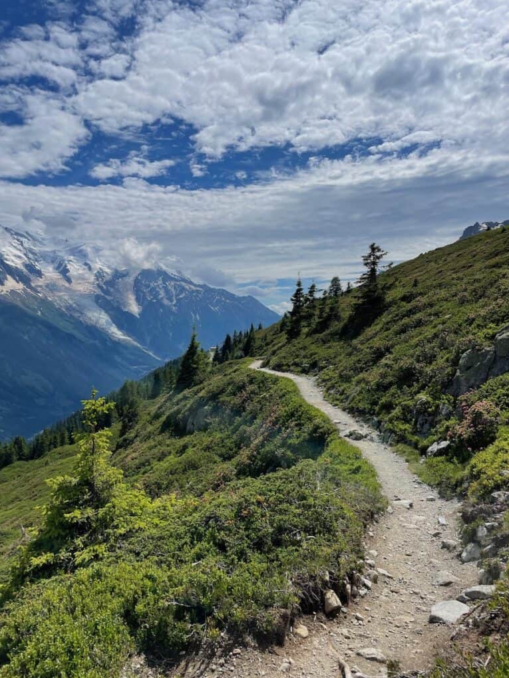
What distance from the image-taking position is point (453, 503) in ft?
42.0

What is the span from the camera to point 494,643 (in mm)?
5155

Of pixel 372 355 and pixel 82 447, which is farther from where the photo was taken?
pixel 372 355

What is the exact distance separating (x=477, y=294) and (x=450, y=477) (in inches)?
968

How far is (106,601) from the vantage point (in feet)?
26.4

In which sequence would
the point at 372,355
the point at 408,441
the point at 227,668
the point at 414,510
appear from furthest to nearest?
1. the point at 372,355
2. the point at 408,441
3. the point at 414,510
4. the point at 227,668

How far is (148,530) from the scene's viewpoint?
1213 cm

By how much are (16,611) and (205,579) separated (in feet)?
15.6

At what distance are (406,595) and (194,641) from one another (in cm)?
492

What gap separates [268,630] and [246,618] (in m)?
0.49

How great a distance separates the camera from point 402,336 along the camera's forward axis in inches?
1332

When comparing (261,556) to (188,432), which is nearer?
(261,556)

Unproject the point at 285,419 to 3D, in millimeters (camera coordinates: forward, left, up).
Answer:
(26975, -2356, -6252)

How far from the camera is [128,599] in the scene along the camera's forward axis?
26.6ft

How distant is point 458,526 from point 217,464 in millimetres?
20069

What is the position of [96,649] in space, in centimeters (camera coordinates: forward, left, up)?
(681, 308, -604)

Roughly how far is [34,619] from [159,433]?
134ft

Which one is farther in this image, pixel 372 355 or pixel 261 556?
pixel 372 355

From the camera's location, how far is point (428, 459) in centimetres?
1641

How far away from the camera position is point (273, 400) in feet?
105

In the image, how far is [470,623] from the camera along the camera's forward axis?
625 centimetres

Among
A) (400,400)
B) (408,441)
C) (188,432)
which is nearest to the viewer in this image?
(408,441)

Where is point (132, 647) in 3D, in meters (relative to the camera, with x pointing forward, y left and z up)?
(7.03, 2.46, -6.19)
